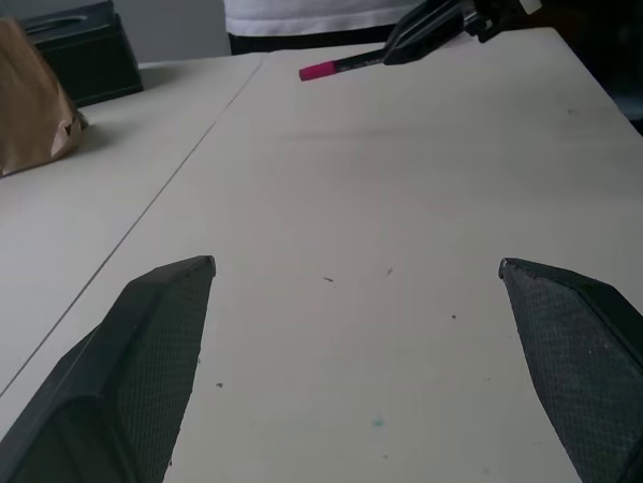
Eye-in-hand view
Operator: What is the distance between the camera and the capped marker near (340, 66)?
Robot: 0.305 meters
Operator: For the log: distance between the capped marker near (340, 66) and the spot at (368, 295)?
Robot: 0.183 meters
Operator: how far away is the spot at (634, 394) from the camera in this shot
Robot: 0.061 meters
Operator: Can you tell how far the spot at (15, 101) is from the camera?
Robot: 0.364 meters
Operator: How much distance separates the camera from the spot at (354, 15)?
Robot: 0.586 meters
